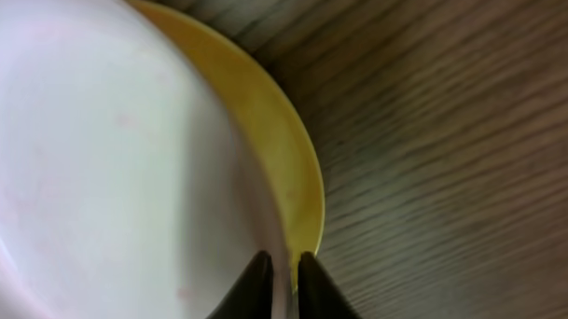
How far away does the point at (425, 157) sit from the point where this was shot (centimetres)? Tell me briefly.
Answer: Maybe 15.7 centimeters.
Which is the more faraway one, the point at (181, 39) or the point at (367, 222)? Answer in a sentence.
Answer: The point at (367, 222) is the farther one.
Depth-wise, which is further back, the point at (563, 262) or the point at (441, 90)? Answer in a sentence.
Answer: The more distant is the point at (563, 262).
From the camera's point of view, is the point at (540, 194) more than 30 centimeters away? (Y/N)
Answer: N
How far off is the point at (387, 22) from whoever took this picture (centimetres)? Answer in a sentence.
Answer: That's 13.3 centimeters.
